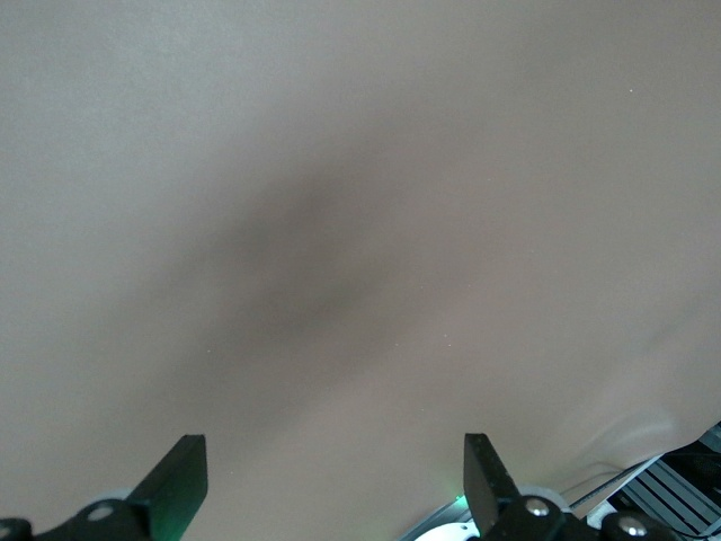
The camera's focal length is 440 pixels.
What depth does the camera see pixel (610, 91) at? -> about 46.0 cm
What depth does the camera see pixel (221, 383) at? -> about 44.6 cm
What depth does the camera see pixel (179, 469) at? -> about 12.9 cm
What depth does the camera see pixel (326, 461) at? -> about 52.3 cm
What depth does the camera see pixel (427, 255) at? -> about 46.4 cm
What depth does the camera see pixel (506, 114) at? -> about 43.5 cm
